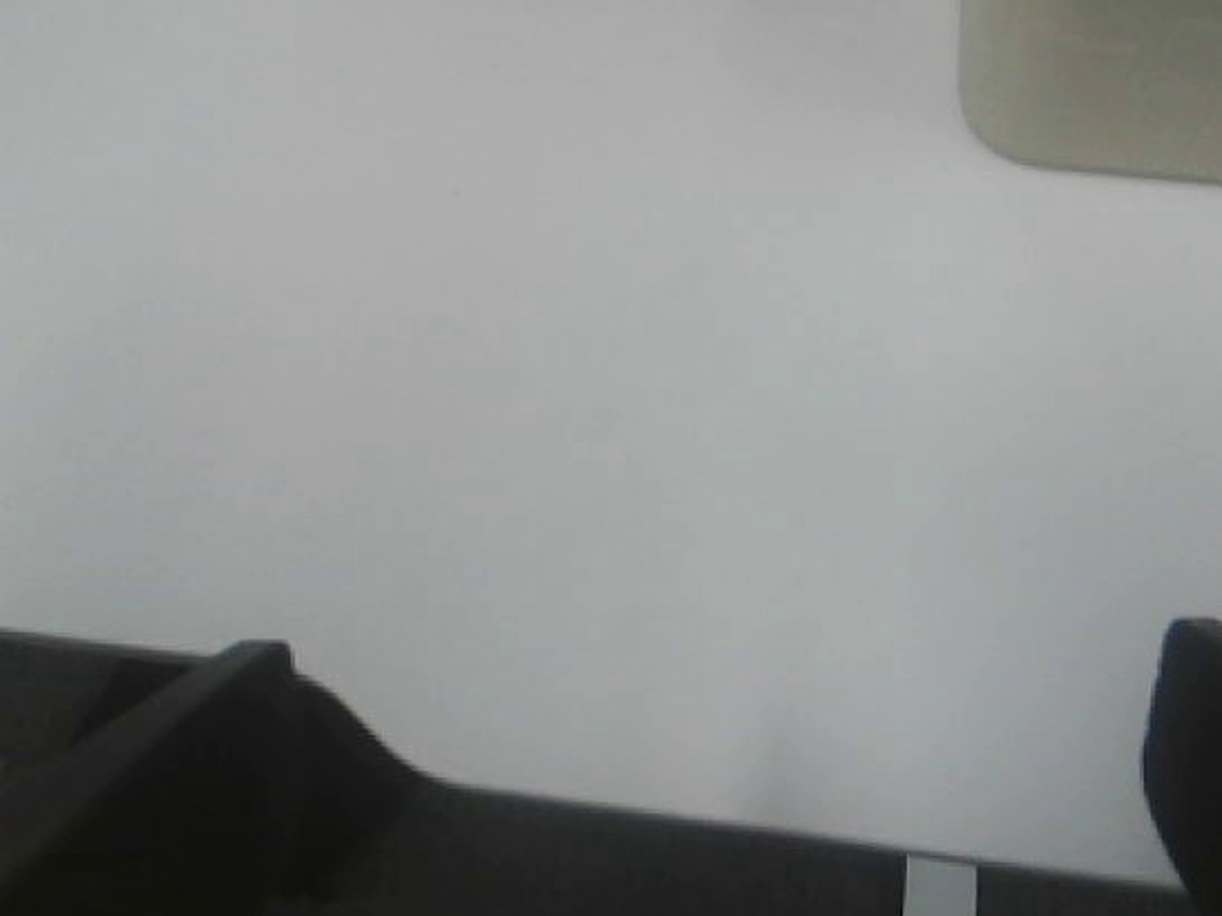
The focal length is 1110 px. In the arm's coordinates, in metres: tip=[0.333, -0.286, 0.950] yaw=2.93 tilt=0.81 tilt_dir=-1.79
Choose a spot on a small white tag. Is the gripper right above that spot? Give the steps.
Small white tag: pixel (939, 903)
Spot straight below the gripper: (695, 861)
Gap right in the picture ≈ 0.065 m
Gap up in the picture ≈ -0.011 m
Picture right, in the arm's axes = (cos(yaw), sin(yaw)) = (cos(2.93), sin(2.93)) = (-0.978, 0.210)
Picture up, in the arm's axes = (-sin(yaw), cos(yaw)) = (-0.210, -0.978)
Move = gap right × picture right + gap up × picture up = 0.065 × (-0.978, 0.210) + (-0.011) × (-0.210, -0.978) = (-0.061, 0.024) m
Target = tip + move = (0.333, -0.286) + (-0.061, 0.024) = (0.272, -0.262) m
Distance to move = √((-0.061)² + 0.024²) = 0.066 m
Lined up (within 0.02 m)? 0.066 ≥ 0.02, so no
